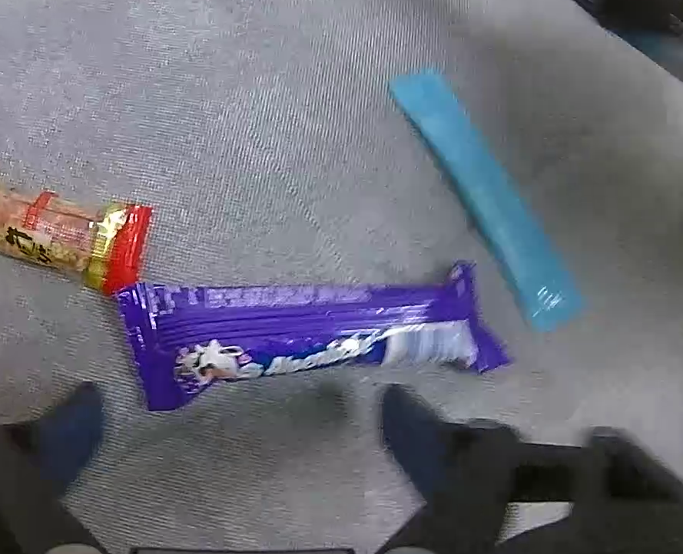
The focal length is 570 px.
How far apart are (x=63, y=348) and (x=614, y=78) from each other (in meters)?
0.250

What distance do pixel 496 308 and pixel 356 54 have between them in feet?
0.348

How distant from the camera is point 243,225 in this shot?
0.182 meters

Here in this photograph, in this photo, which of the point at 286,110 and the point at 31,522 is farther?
the point at 286,110

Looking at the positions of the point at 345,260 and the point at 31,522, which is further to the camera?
the point at 345,260

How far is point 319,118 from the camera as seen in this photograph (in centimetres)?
19.6

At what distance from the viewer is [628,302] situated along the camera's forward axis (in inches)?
8.06

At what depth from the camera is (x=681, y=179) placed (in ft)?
0.740

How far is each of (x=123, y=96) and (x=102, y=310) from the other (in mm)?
76

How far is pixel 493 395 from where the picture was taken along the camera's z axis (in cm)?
18.6

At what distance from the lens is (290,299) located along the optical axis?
0.528 feet

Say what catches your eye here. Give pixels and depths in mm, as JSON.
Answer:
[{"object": "small red-and-gold snack", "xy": [51, 228], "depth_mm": 163}, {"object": "grey mat", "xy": [107, 88], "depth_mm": 182}, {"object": "blue stick pack", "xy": [488, 199], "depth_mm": 200}, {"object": "purple snack bar", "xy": [306, 334], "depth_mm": 156}]

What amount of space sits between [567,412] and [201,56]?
0.601ft

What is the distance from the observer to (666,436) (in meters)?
0.196

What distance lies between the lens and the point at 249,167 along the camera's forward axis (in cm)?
18.7

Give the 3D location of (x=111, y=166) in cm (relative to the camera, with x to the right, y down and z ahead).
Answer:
(-7.6, -3.7, 17.7)

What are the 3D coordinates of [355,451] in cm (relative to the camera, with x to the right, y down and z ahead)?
(0.5, 5.4, 17.3)
